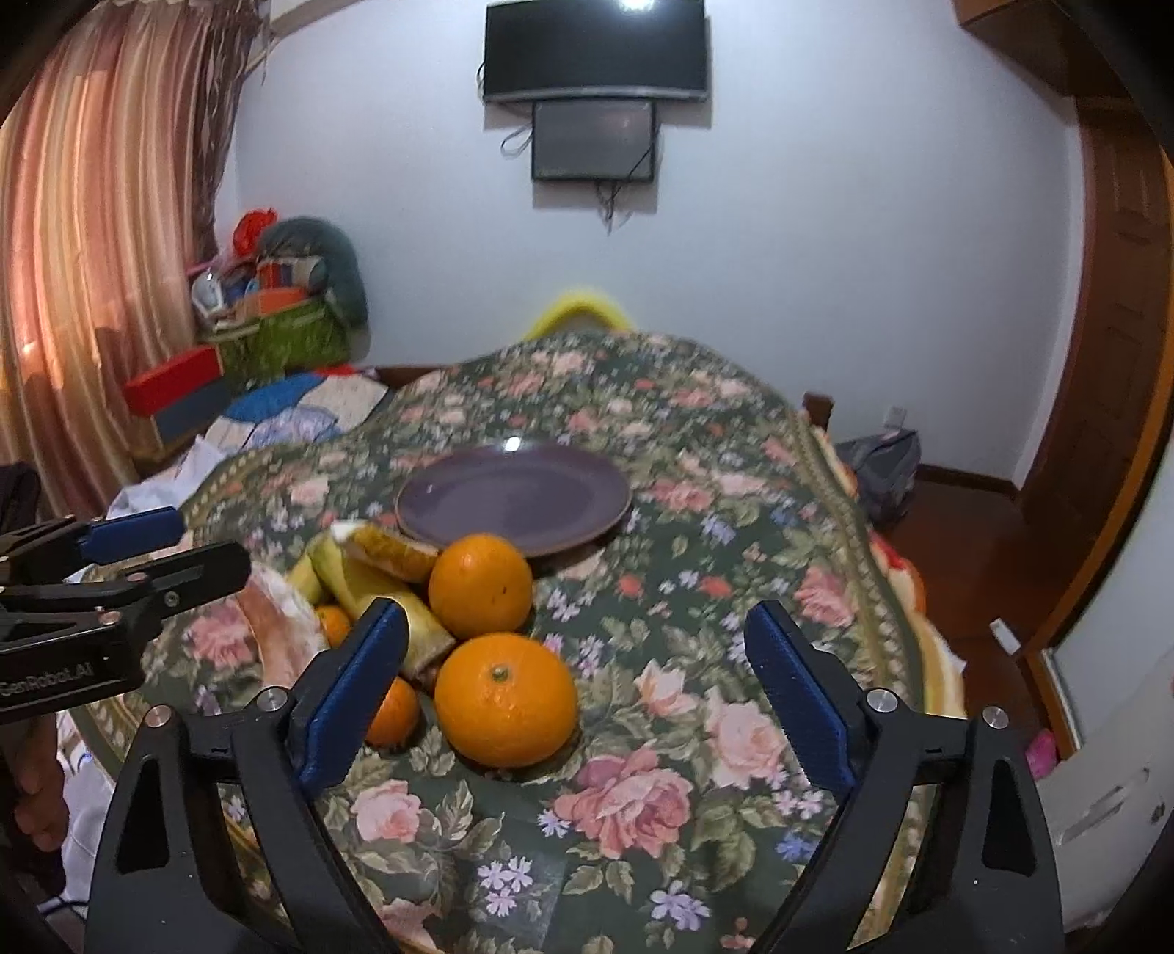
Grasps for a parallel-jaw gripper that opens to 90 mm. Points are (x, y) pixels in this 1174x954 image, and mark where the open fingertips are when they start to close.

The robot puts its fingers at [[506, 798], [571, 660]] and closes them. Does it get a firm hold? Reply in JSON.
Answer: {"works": true}

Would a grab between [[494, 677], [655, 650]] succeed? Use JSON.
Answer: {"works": false, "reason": "finger_hits_object"}

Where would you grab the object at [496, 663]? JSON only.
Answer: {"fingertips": [[417, 718], [597, 702]]}

